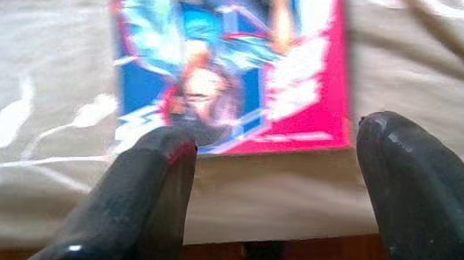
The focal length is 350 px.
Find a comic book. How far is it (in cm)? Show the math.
Location: (231, 56)
Edge pixels: (116, 62), (345, 62)
Span in the image = 345 - 116 = 229 px
Actual span ≈ 14.6 cm
Distance = focal length × actual span / span in the image = 350 × 14.6 / 229 = 22.3 cm
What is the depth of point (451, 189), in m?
0.06
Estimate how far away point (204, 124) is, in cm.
22.0
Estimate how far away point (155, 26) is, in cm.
22.3
